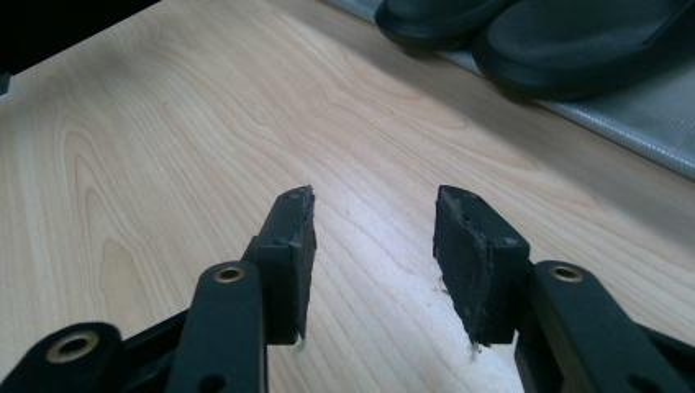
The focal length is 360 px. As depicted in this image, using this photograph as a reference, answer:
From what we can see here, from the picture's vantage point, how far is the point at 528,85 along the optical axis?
199mm

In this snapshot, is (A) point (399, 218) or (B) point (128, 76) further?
(B) point (128, 76)

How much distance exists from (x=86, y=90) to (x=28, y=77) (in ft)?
0.339

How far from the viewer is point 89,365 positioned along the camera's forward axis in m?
0.051

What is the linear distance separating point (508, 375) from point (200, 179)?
0.699 ft

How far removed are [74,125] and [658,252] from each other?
425 millimetres

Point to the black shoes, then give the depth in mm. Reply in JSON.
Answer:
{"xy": [526, 33], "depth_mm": 212}

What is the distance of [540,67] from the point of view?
0.645 feet

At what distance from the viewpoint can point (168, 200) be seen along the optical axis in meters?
0.240

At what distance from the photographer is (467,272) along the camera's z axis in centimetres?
8.1

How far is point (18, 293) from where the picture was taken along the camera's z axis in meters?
0.219

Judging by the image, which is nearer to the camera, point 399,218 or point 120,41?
point 399,218

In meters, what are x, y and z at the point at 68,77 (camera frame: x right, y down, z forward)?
(-0.292, -0.124, 0.371)

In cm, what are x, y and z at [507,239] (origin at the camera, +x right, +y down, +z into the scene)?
(3.3, 0.9, 7.3)

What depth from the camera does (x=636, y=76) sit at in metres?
0.196

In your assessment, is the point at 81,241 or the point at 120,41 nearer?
the point at 81,241

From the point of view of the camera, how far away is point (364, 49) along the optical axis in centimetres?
29.6

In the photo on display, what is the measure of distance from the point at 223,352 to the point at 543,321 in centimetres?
5.4
